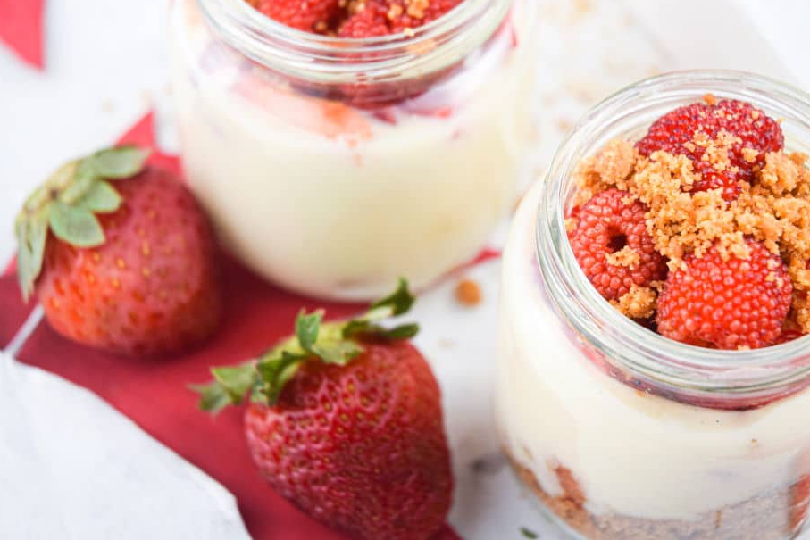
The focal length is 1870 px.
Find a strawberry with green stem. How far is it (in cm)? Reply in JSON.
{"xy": [120, 255], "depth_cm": 35.9}
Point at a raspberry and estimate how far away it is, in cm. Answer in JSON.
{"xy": [712, 128], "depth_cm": 31.3}
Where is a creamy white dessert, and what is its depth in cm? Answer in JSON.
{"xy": [352, 163], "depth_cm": 34.9}
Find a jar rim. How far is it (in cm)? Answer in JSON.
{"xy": [687, 358], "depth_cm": 29.0}
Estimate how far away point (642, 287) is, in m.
0.303
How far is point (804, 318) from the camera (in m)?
0.301
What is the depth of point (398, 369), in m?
0.347
